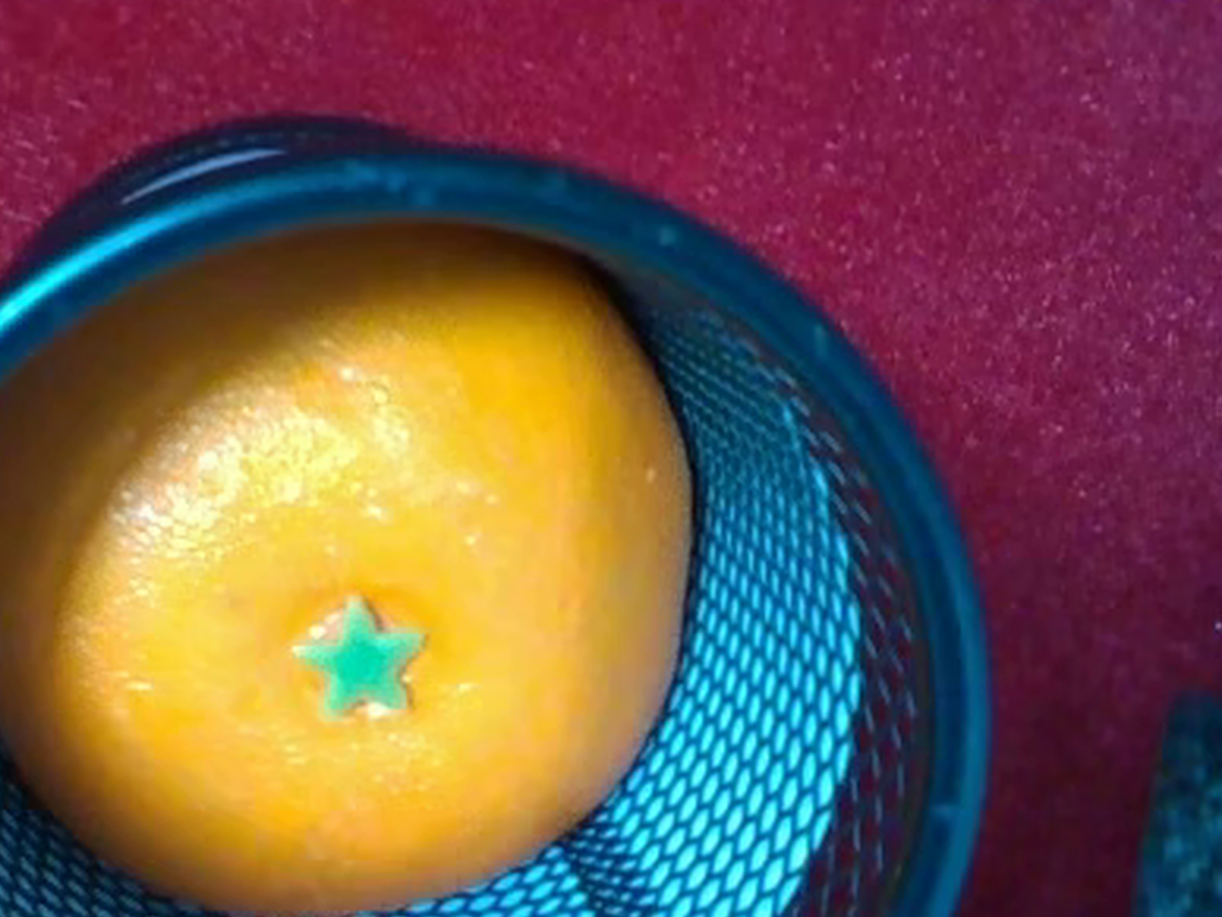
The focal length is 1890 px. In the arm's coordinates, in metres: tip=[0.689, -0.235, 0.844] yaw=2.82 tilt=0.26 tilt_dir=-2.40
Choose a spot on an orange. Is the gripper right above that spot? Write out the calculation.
Orange: at (310, 546)
Spot straight below the gripper: (336, 634)
Error right in the picture ≈ -0.002 m
Error up in the picture ≈ 0.008 m
Picture right, in the arm's axes = (cos(yaw), sin(yaw)) = (cos(2.82), sin(2.82)) = (-0.949, 0.316)
Picture up, in the arm's axes = (-sin(yaw), cos(yaw)) = (-0.316, -0.949)
Move = error right × picture right + error up × picture up = -0.002 × (-0.949, 0.316) + 0.008 × (-0.316, -0.949) = (-0.001, -0.008) m
Goal = tip + move = (0.689, -0.235) + (-0.001, -0.008) = (0.688, -0.243) m
Distance to move = √((-0.001)² + (-0.008)²) = 0.008 m
Lined up (within 0.02 m)? 0.008 < 0.02, so yes
